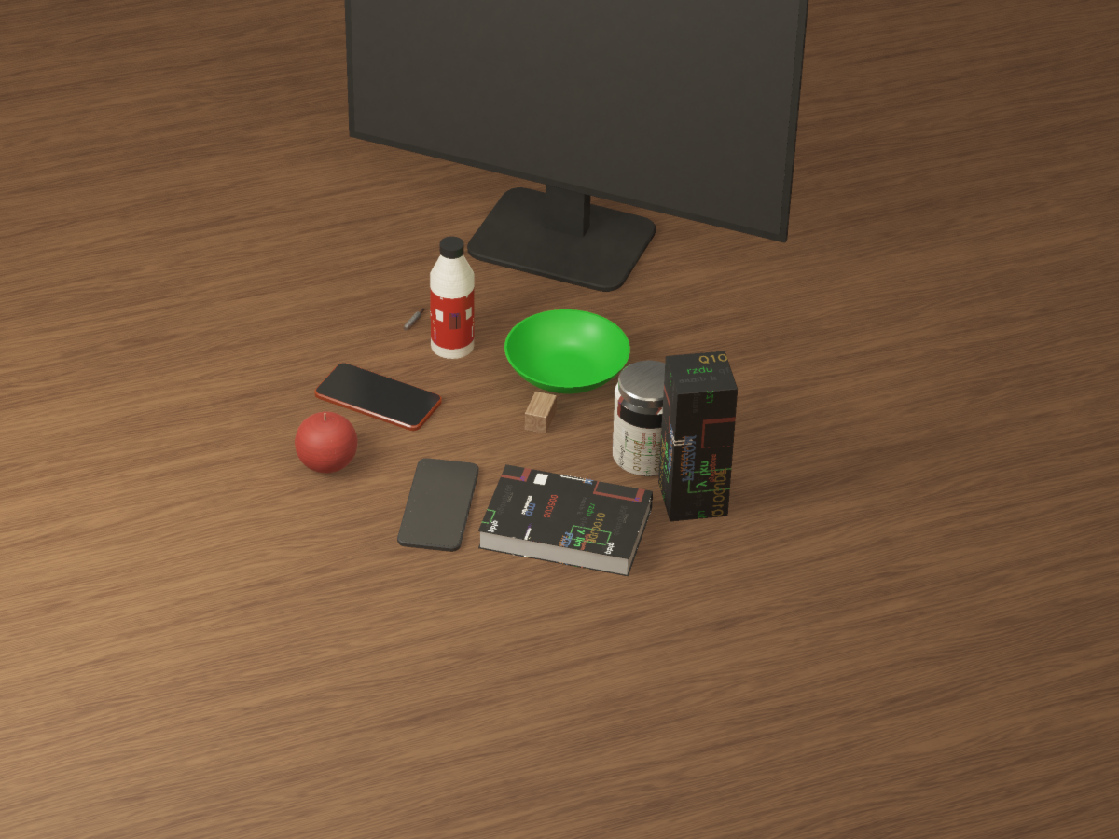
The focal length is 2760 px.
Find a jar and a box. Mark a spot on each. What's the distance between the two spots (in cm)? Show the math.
Jar: at (639, 418), depth ≈ 326.5 cm
Box: at (697, 435), depth ≈ 318.5 cm
Gap across the image ≈ 6.9 cm
Depth gap = 326.5 - 318.5 = 8.0 cm
Distance = √(gap across the image² + depth gap²) = √(6.9² + 8.0²) = 10.6 cm
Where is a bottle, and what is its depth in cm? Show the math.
Pixel: (452, 301)
Edges: (430, 297), (474, 297)
Apparent span = 474 - 430 = 44 px
Real span ≈ 5.5 cm
Distance from the camera = focal length · real span / apparent span = 2760 · 5.5 / 44 = 345.0 cm
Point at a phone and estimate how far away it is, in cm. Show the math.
Pixel: (438, 504)
Edges: (408, 497), (468, 512)
Apparent span = √((468 - 408)² + (512 - 497)²) = 62 px
Real span ≈ 7.5 cm
Distance from the camera = focal length · real span / apparent span = 2760 · 7.5 / 62 = 333.9 cm
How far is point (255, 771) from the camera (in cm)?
294.6
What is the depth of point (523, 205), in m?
3.737
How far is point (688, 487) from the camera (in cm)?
323.4
